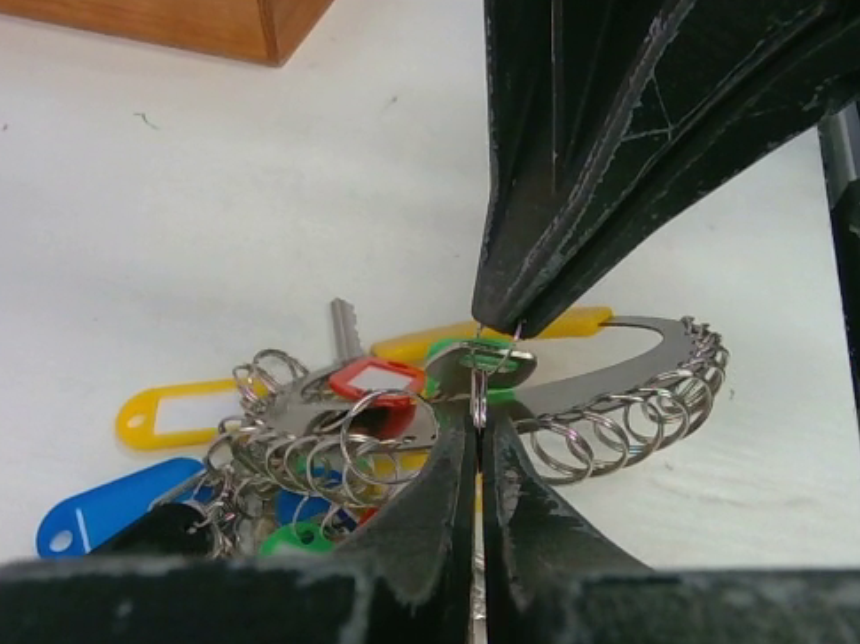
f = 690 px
Which direction, right or left, would the blue tag located at [87, 518] need to go to end up on the other side of the small green-tagged key located at [297, 538] as seen by the camera?
[A] right [B] left
-> A
To push the small green-tagged key located at [297, 538] off the nearer of the photo's left and right edges, which side of it do I poke, right or left?
[A] left [B] right
-> B
